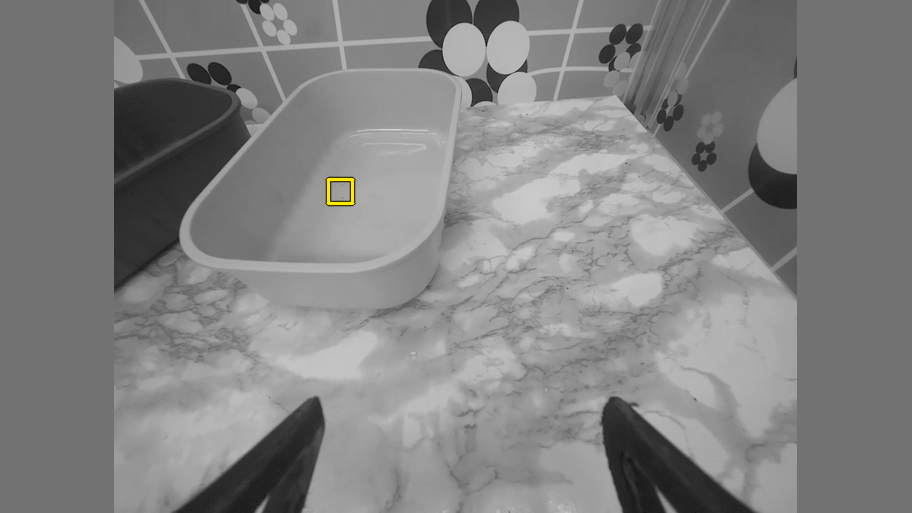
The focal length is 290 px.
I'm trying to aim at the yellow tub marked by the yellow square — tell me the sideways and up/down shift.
Left 4.5 inches, up 0.4 inches.

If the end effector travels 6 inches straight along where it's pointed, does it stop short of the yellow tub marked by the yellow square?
Yes.

